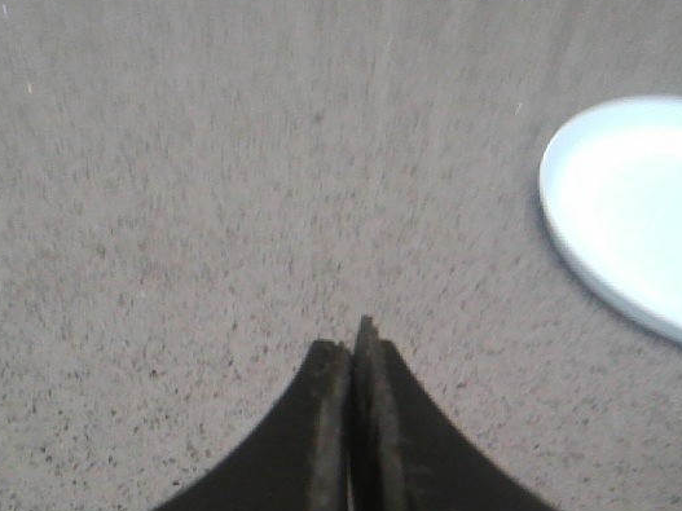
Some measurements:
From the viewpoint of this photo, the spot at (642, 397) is 27.7 centimeters away.
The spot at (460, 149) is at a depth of 39.2 centimeters.
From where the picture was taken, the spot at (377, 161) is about 38.4 centimeters away.
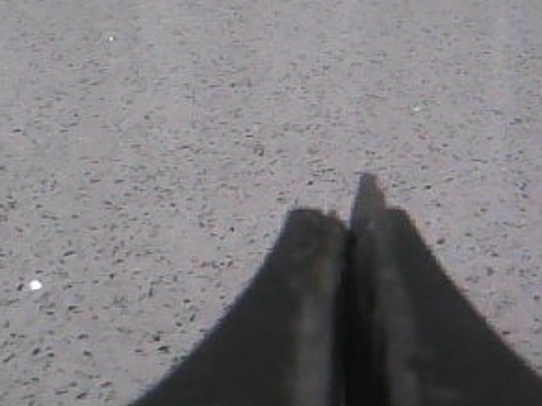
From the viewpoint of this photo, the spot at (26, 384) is 23.8 centimeters away.
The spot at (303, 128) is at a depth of 35.3 centimeters.
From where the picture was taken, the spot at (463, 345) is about 8.6 centimeters away.
